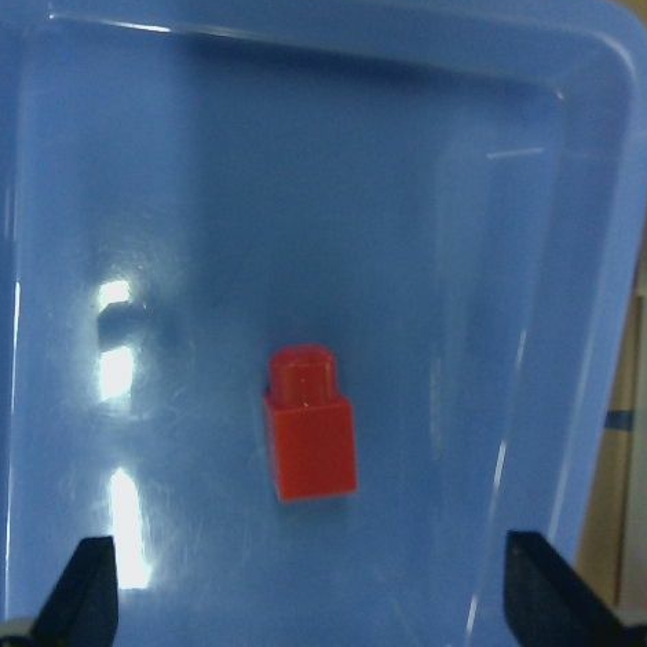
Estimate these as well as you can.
est. length of the small bright red plastic block: 6.3 cm
required jaw opening for the small bright red plastic block: 3.3 cm
the shallow rectangular blue plastic tray located at column 157, row 192 to the small bright red plastic block located at column 311, row 442 straight line: 12.2 cm
